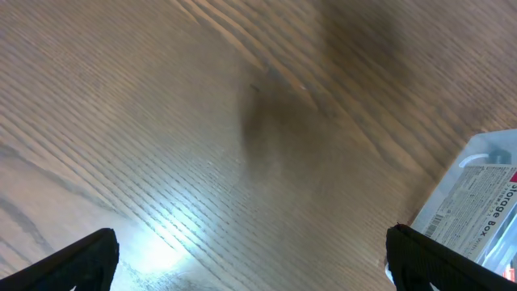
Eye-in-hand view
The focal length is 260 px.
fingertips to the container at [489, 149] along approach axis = 126 mm
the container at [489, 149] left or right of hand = right
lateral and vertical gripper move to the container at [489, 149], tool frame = 195 mm to the right; 27 mm down
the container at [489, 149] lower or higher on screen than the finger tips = higher
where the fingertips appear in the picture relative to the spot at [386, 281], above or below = above
